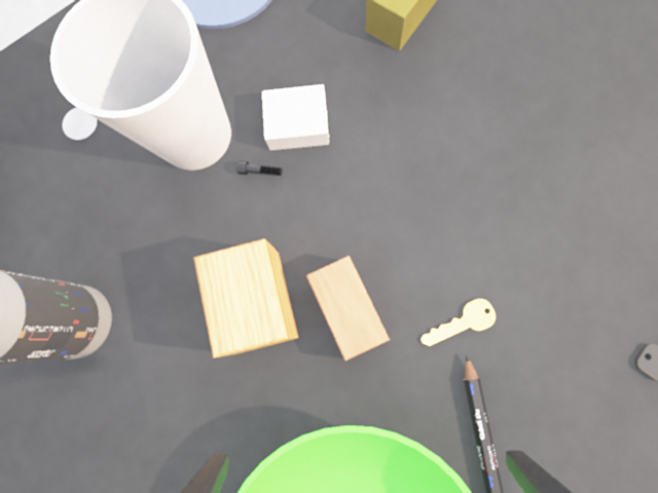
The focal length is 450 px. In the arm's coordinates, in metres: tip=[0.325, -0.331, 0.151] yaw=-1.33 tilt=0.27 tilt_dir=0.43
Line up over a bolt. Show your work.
Bolt: pixel (256, 168)
Going straight down, the gripper lands at: (361, 396)
Error right in the picture ~ -0.067 m
Error up in the picture ~ 0.148 m
Picture right, in the arm's axes = (cos(yaw), sin(yaw)) = (cos(-1.33), sin(-1.33)) = (0.238, -0.971)
Picture up, in the arm's axes = (-sin(yaw), cos(yaw)) = (0.971, 0.238)
Move = error right * picture right + error up * picture up = -0.067 * (0.238, -0.971) + 0.148 * (0.971, 0.238) = (0.128, 0.100) m
New position = tip + move = (0.325, -0.331) + (0.128, 0.100) = (0.453, -0.231) m
Length of the move = sqrt(0.128**2 + 0.100**2) = 0.162 m
Lined up before moving (within 0.02 m)? 0.162 >= 0.02, so no
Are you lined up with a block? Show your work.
Block: pixel (348, 308)
Going straight down, the gripper lands at: (361, 396)
Error right in the picture ~ -0.007 m
Error up in the picture ~ 0.053 m
Picture right, in the arm's axes = (cos(yaw), sin(yaw)) = (cos(-1.33), sin(-1.33)) = (0.238, -0.971)
Picture up, in the arm's axes = (-sin(yaw), cos(yaw)) = (0.971, 0.238)
Move = error right * picture right + error up * picture up = -0.007 * (0.238, -0.971) + 0.053 * (0.971, 0.238) = (0.050, 0.019) m
New position = tip + move = (0.325, -0.331) + (0.050, 0.019) = (0.375, -0.312) m
Length of the move = sqrt(0.050**2 + 0.019**2) = 0.053 m
Lined up (within 0.02 m)? 0.053 >= 0.02, so no
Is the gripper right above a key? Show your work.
Key: pixel (468, 319)
Going straight down, the gripper lands at: (361, 396)
Error right in the picture ~ 0.068 m
Error up in the picture ~ 0.046 m
Picture right, in the arm's axes = (cos(yaw), sin(yaw)) = (cos(-1.33), sin(-1.33)) = (0.238, -0.971)
Picture up, in the arm's axes = (-sin(yaw), cos(yaw)) = (0.971, 0.238)
Move = error right * picture right + error up * picture up = 0.068 * (0.238, -0.971) + 0.046 * (0.971, 0.238) = (0.061, -0.055) m
New position = tip + move = (0.325, -0.331) + (0.061, -0.055) = (0.386, -0.386) m
Length of the move = sqrt(0.061**2 + (-0.055)**2) = 0.082 m
Lined up (within 0.02 m)? 0.082 >= 0.02, so no
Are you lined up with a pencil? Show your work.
Pencil: pixel (481, 430)
Going straight down, the gripper lands at: (361, 396)
Error right in the picture ~ 0.069 m
Error up in the picture ~ -0.018 m
Picture right, in the arm's axes = (cos(yaw), sin(yaw)) = (cos(-1.33), sin(-1.33)) = (0.238, -0.971)
Picture up, in the arm's axes = (-sin(yaw), cos(yaw)) = (0.971, 0.238)
Move = error right * picture right + error up * picture up = 0.069 * (0.238, -0.971) + (-0.018) * (0.971, 0.238) = (-0.001, -0.071) m
New position = tip + move = (0.325, -0.331) + (-0.001, -0.071) = (0.324, -0.402) m
Length of the move = sqrt((-0.001)**2 + (-0.071)**2) = 0.071 m
Lined up (within 0.02 m)? 0.071 >= 0.02, so no
